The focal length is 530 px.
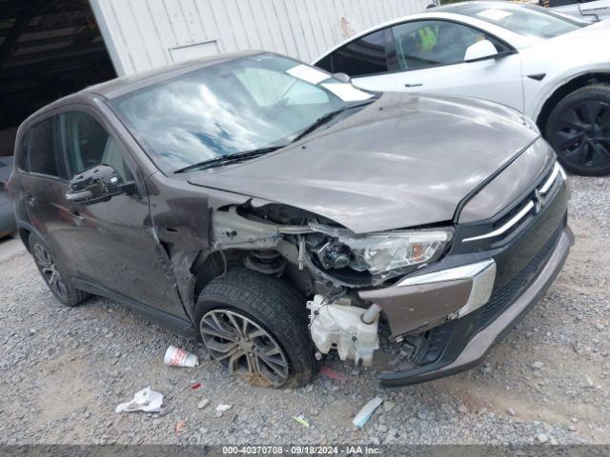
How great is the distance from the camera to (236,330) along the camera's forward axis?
285 centimetres

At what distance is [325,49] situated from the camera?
9.57 metres

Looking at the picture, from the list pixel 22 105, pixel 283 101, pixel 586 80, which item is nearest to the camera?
pixel 283 101

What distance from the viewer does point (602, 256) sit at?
137 inches

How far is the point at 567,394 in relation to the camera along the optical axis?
2.47 meters

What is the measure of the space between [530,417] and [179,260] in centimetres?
190

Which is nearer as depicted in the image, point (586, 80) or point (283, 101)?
point (283, 101)

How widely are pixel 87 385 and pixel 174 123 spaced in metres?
1.80

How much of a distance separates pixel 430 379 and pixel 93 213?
2273mm

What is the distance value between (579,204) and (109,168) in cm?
355

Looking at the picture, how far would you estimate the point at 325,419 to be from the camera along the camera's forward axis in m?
2.66

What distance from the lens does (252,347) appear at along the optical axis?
2846 millimetres

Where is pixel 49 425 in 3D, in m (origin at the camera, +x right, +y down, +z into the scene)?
(-1.52, 1.17, 3.15)

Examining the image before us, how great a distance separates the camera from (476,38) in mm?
5027

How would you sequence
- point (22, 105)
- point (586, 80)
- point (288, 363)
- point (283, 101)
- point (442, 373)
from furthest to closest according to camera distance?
1. point (22, 105)
2. point (586, 80)
3. point (283, 101)
4. point (288, 363)
5. point (442, 373)

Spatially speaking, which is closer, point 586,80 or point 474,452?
point 474,452

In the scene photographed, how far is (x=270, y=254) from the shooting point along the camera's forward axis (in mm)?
2764

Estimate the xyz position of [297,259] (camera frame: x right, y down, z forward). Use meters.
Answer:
(-0.03, 0.15, 2.58)

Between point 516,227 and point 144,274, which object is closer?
point 516,227

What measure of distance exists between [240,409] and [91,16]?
518 inches

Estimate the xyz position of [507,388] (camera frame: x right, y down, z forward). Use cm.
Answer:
(99, 79, 259)

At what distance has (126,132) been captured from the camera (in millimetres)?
3053

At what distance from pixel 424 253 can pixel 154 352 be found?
2213 mm
